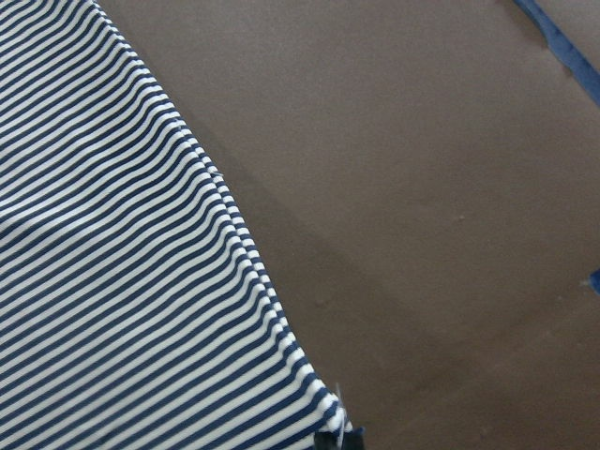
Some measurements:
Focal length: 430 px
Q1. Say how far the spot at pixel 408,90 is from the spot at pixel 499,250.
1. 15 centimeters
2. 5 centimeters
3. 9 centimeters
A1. 3. 9 centimeters

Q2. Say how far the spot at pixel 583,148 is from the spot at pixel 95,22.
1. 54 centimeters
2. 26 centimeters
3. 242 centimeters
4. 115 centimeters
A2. 2. 26 centimeters

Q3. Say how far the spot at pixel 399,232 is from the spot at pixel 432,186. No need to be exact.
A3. 3 centimeters

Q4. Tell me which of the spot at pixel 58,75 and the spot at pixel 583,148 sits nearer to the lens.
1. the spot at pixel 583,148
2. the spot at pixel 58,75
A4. 1. the spot at pixel 583,148

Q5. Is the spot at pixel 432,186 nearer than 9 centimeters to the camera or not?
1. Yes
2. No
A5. 2. No

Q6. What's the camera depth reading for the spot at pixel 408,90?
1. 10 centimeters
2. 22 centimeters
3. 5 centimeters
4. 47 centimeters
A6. 2. 22 centimeters

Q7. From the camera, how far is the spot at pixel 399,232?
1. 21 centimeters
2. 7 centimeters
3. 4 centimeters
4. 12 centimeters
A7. 1. 21 centimeters

